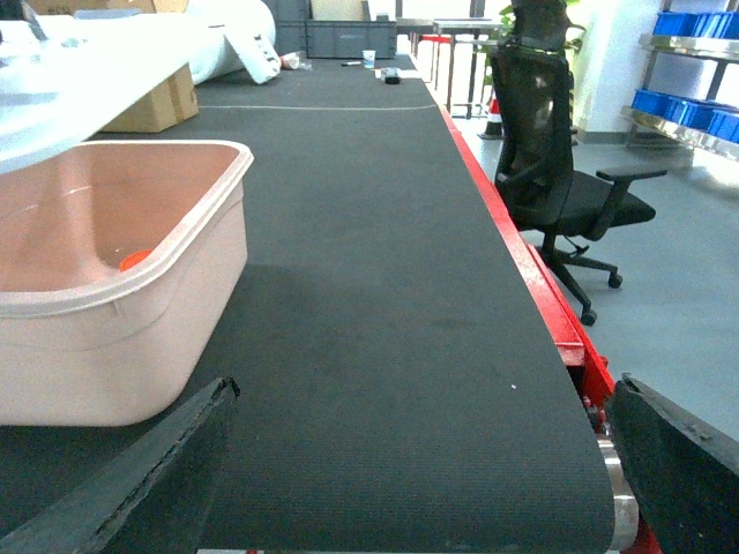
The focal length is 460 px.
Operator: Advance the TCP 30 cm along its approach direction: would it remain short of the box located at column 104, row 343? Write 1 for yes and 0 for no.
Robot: 0
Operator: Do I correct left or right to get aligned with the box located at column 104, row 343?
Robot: left
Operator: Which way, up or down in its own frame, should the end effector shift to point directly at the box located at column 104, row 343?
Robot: down
